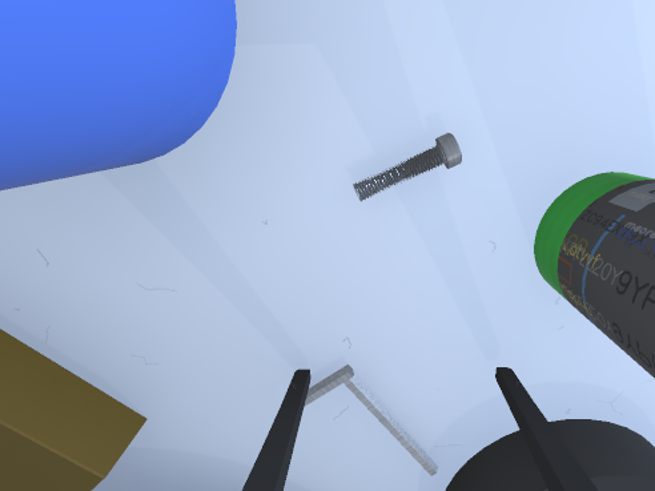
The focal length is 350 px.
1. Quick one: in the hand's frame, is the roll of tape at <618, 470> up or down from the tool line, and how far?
1.1 inches down.
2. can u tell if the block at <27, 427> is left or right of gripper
Left.
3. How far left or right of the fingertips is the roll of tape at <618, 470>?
2.9 inches to the right.
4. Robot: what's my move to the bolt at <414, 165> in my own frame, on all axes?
0.0 inches to the right, 2.9 inches up, 0.2 inches back.
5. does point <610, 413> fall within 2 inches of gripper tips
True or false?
False.
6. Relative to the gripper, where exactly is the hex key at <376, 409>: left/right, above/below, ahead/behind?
0.4 inches to the left, 0.6 inches down, 0.0 inches back.
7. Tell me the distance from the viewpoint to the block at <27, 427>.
~4.1 inches.
